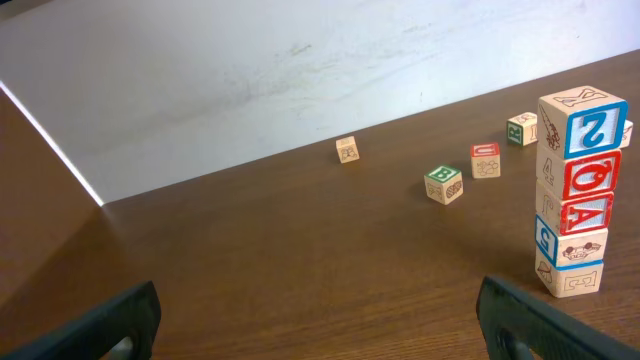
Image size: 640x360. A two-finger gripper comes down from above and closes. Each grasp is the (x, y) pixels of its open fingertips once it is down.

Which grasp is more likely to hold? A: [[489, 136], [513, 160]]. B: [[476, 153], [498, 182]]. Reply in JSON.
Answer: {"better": "B", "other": "slips"}

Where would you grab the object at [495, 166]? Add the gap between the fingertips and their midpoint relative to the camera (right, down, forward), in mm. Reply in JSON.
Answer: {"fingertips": [[462, 169], [510, 164]], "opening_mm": 53, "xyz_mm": [200, -17, 394]}

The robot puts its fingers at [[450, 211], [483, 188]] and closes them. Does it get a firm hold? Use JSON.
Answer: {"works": false, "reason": "misses"}

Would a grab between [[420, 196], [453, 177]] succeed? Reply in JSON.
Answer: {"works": true}

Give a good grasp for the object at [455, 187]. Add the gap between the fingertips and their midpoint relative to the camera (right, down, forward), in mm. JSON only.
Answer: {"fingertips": [[413, 200], [476, 180]], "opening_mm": 77, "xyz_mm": [145, 12, 380]}

